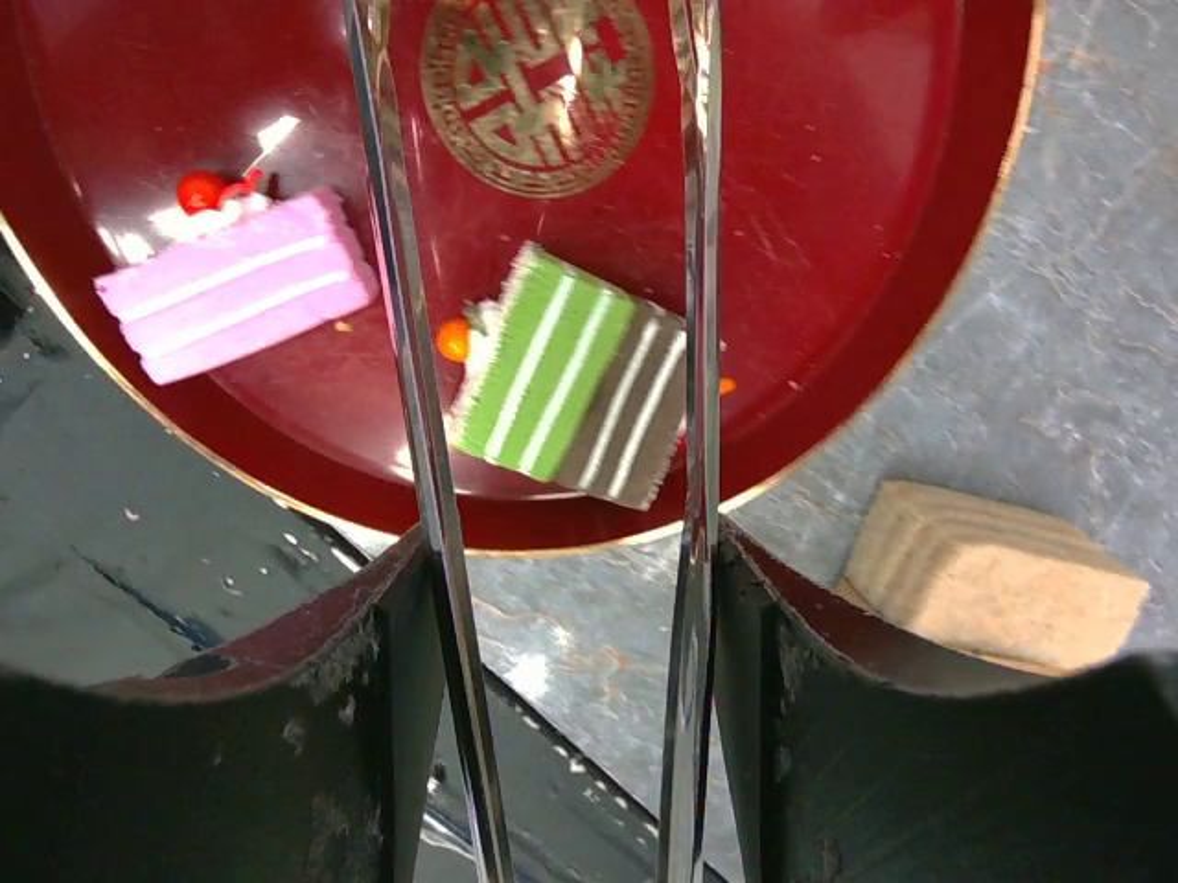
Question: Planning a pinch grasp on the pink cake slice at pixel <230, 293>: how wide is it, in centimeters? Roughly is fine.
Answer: Maybe 3 cm.

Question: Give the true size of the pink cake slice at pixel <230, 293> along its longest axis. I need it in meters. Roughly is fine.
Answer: That's around 0.07 m.

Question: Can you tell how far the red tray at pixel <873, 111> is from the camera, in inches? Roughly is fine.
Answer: 9 in.

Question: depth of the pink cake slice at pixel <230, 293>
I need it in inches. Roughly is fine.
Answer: About 8 in.

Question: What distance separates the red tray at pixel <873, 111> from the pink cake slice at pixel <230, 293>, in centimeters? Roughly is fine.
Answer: Somewhere around 21 cm.

